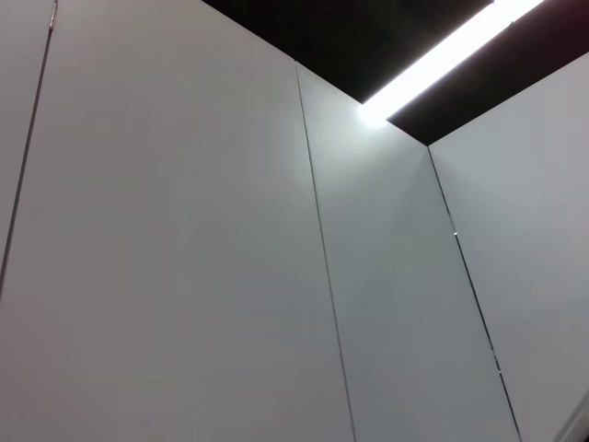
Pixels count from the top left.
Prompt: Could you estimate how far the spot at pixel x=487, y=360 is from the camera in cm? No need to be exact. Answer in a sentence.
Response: It's roughly 101 centimeters from the lens.

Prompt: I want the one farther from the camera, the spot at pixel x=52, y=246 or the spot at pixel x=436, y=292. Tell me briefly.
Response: The spot at pixel x=436, y=292, I'd say.

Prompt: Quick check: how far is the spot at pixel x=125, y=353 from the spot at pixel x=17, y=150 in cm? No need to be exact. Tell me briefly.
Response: Roughly 21 centimeters in a straight line.

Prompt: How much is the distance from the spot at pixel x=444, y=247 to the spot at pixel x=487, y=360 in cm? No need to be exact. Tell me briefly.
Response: approx 23 centimeters

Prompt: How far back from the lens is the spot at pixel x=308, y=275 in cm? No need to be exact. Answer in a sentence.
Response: That's 73 centimeters.

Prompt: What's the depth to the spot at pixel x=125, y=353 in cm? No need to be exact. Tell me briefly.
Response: Around 48 centimeters.

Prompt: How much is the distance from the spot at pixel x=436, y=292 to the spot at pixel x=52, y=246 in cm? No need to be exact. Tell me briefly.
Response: approx 70 centimeters

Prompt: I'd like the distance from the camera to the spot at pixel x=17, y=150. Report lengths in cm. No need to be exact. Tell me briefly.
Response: 51 centimeters, roughly.

